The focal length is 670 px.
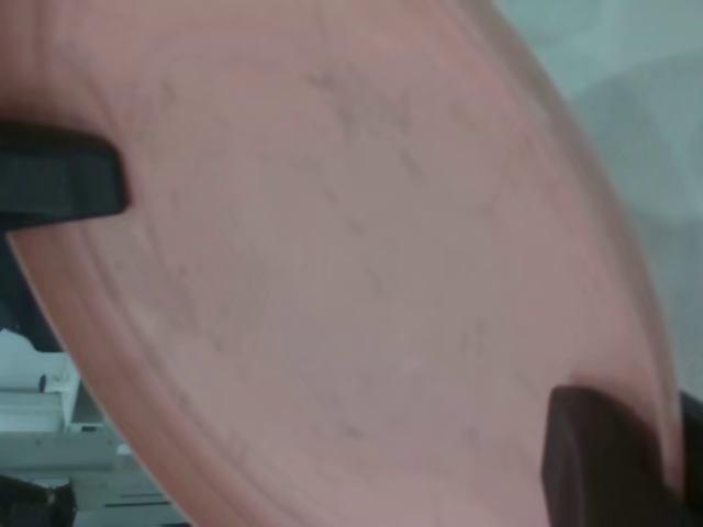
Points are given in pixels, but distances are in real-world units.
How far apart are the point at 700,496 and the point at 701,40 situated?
0.498 ft

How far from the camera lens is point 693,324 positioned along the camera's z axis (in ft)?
0.643

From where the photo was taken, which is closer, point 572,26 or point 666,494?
point 666,494

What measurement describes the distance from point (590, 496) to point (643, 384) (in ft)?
0.122

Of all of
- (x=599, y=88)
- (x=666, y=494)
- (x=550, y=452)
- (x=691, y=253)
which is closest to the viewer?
(x=666, y=494)

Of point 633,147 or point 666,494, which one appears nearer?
point 666,494

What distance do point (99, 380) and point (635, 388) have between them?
0.179 m

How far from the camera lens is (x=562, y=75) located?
249 millimetres

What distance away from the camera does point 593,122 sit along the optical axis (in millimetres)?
234

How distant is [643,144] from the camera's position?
0.216 m

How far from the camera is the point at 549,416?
0.123 metres

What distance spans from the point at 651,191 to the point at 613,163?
0.74 inches

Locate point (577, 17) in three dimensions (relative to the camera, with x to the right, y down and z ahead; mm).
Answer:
(84, -92, 245)

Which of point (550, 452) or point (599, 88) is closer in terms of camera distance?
point (550, 452)

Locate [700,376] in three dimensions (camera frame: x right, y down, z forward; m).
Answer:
(0.101, 0.031, 0.193)

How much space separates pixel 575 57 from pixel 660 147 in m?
0.053

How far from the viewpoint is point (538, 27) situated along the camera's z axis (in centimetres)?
26.1

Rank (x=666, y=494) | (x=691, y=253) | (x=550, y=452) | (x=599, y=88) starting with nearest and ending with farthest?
(x=666, y=494) < (x=550, y=452) < (x=691, y=253) < (x=599, y=88)

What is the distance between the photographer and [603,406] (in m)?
0.114

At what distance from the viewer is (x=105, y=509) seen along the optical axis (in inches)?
41.23

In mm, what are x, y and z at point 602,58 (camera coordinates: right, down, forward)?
(89, -73, 234)

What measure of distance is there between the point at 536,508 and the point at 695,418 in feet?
0.162

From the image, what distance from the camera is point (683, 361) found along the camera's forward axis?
0.648ft
